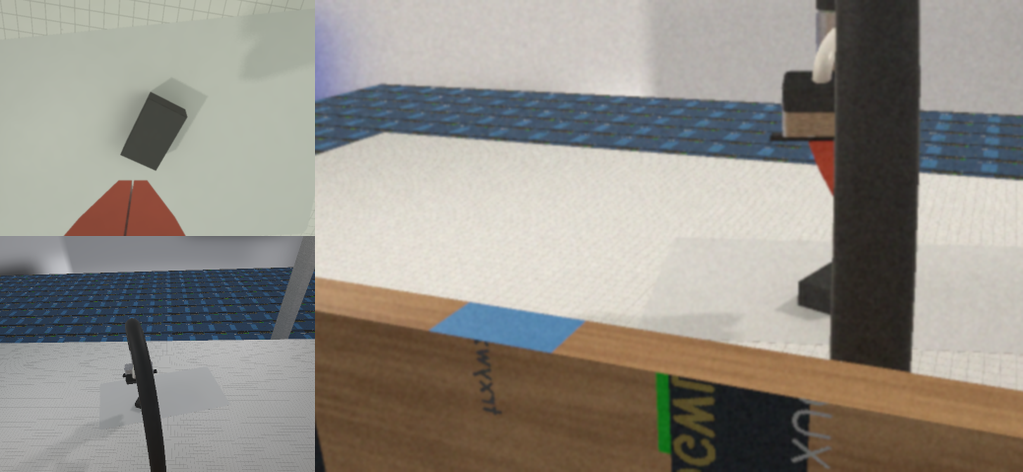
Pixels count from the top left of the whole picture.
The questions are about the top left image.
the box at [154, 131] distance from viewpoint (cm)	19
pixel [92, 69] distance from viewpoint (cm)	20
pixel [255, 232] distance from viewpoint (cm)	25
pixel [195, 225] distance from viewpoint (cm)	25
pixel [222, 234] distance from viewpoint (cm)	25
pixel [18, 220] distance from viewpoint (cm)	26
